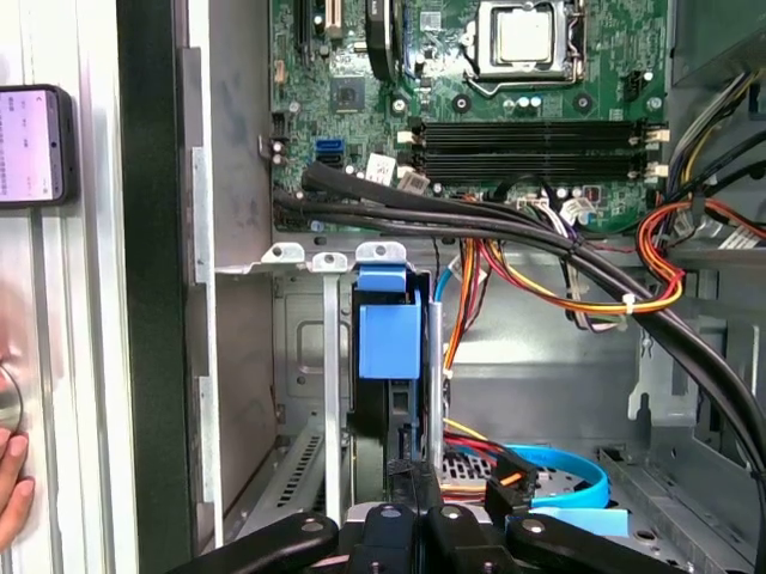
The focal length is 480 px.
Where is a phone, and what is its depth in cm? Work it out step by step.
Position in the image: (38, 158)
Edge pixels: (38, 85), (38, 205)
Size in the image = 205 - 85 = 120 px
Actual size ≈ 7.9 cm
Distance from the camera = focal length · actual size / size in the image = 480 · 7.9 / 120 = 31.6 cm
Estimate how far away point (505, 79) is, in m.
0.292
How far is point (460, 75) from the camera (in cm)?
29.5
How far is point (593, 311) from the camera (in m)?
0.220
